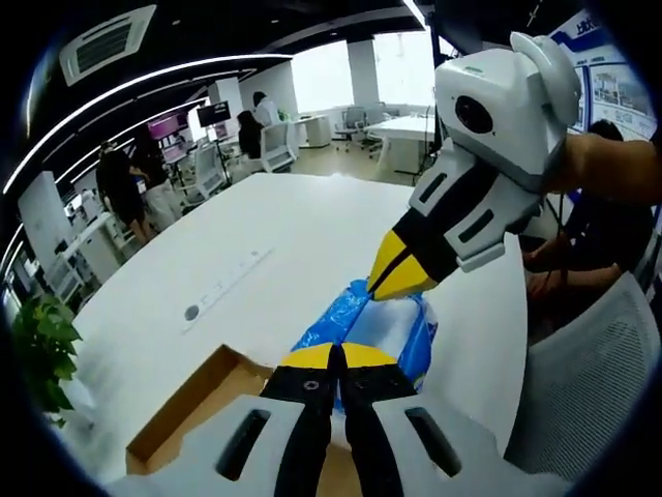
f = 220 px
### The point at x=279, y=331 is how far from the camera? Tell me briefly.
33.6cm, roughly.

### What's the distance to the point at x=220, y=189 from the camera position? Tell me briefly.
Roughly 230.5cm from the viewpoint.

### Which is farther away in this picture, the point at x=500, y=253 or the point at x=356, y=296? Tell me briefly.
My answer is the point at x=356, y=296.

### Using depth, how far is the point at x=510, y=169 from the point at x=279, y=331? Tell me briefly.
They're about 36.3cm apart.

